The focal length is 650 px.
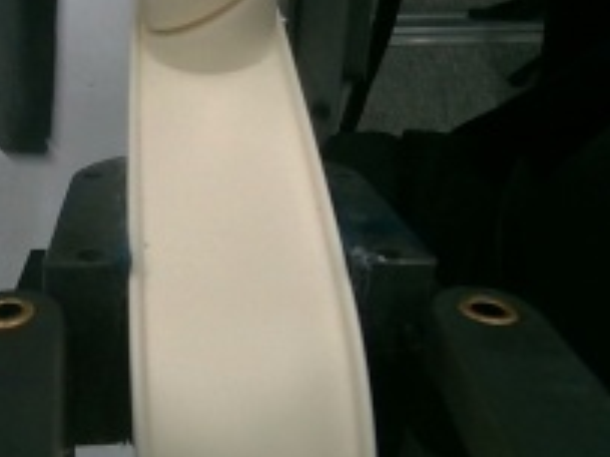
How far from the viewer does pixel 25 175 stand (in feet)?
0.744

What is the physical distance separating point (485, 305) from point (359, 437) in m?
0.023

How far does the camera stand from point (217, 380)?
7.2cm

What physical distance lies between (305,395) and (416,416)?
0.052 feet

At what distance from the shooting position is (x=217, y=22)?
0.098 m

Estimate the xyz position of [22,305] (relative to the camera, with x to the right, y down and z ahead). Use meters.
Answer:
(-0.033, 0.009, 0.072)

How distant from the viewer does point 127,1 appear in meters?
0.287

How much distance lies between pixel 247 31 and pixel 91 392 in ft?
0.190

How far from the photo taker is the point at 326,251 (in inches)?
3.29

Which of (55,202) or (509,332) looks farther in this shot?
(55,202)

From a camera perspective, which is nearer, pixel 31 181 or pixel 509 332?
pixel 509 332

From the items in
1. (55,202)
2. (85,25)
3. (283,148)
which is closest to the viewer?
(283,148)

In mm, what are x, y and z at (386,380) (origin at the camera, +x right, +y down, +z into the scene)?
(10, 19, 85)

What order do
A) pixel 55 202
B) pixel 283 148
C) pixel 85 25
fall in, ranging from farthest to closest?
pixel 85 25 → pixel 55 202 → pixel 283 148

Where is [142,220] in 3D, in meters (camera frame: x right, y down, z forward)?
(-0.021, -0.001, 0.084)

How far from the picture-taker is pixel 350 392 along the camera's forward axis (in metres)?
0.073

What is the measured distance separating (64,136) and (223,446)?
0.199 m

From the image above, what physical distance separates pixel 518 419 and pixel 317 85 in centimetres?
8.0

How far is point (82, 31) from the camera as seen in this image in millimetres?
274

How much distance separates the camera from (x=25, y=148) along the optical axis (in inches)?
4.65

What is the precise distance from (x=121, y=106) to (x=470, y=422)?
0.215 m

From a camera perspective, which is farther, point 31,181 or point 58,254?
point 31,181

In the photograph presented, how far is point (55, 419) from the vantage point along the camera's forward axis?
2.23 inches
